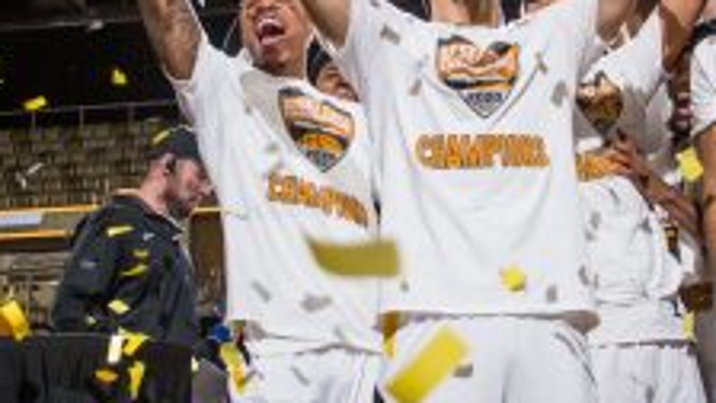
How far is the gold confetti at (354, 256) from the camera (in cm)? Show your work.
Endpoints: (313, 258), (399, 258)
Actual span ~ 23.5 cm
Span in pixels = 399 - 313 = 86 px
Focal length ~ 1310 px
Distance from the camera = focal length * actual span / span in pixels = 1310 * 23.5 / 86 = 358.0 cm
